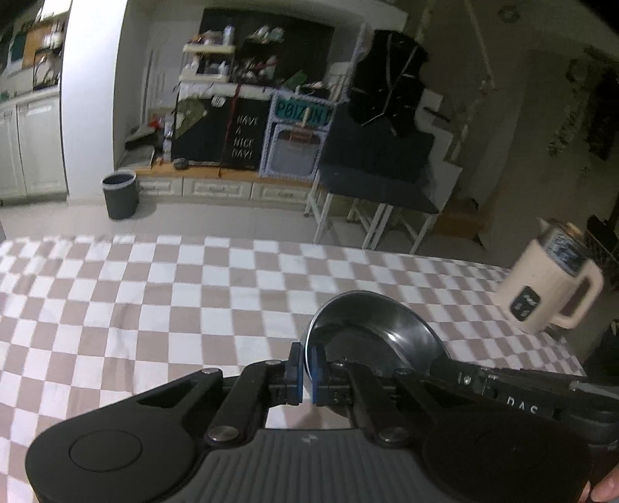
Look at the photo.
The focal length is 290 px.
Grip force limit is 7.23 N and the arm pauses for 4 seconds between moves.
Give an estimate of the distance between the dark label at (x=525, y=303) and the beige-and-white checked cloth at (x=154, y=305). In m, please. Tell me briefly.
Answer:
0.63 meters
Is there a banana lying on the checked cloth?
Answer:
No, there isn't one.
Does the dark label at (x=525, y=303) sit beyond the 0.3 meters mark from the camera? Yes or no?
Answer:
Yes
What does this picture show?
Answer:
It shows a black gripper in front of a metal bowl on a beige-and-white checked cloth, with a cream jug at the right and a room with shelves, a dark bin and white-legged furniture behind.
How far away does the beige-and-white checked cloth at (x=154, y=305) sit from the point where this was shot, in m? Answer in a sentence.
Answer:
The depth is 0.33 meters.
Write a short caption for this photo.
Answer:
A robot gripper reaches toward a shiny metal bowl on a checked tablecloth, with a cream kettle-like jug off to the right.
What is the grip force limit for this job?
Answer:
The grip force limit is 7.23 N.
